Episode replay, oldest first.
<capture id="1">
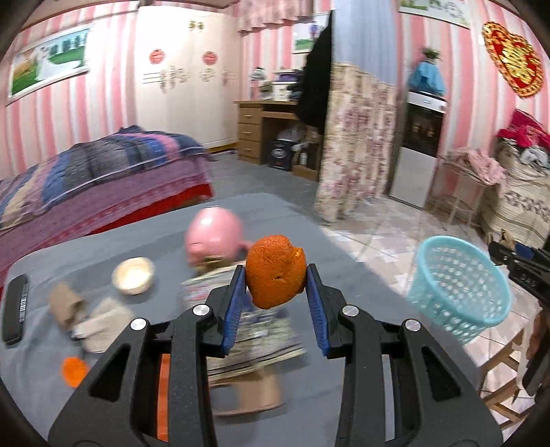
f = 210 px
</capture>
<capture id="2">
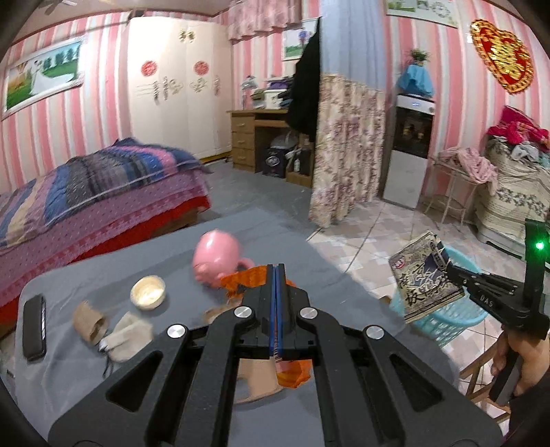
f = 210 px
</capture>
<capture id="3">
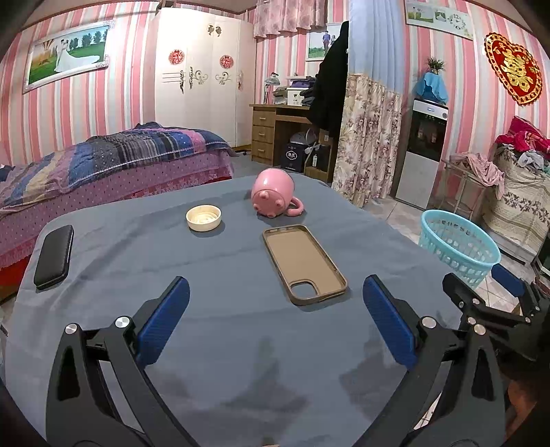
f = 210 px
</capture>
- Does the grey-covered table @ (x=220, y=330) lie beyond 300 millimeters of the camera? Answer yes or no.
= No.
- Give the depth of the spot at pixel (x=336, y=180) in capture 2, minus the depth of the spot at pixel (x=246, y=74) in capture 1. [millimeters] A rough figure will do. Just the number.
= -1389
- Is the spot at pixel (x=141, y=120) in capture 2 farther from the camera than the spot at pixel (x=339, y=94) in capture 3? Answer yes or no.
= Yes.
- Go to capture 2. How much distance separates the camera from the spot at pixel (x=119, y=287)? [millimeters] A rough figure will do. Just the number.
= 292
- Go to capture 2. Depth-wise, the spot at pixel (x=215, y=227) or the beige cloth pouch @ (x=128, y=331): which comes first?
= beige cloth pouch @ (x=128, y=331)
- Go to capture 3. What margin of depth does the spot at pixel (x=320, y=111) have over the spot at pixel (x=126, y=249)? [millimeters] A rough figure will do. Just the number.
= 1405
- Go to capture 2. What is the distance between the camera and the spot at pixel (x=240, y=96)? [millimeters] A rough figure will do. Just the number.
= 2669
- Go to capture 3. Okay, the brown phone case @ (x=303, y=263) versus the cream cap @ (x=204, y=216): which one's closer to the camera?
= brown phone case
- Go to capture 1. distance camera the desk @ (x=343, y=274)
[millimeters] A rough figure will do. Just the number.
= 292
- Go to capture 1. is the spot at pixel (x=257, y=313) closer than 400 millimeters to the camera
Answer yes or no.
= Yes.
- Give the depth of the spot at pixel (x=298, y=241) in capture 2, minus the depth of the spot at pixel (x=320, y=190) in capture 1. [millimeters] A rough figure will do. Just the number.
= -766
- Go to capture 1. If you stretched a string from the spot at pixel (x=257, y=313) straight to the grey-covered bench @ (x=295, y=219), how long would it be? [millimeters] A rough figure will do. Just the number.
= 242
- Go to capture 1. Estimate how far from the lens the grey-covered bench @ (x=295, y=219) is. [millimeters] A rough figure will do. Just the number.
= 412
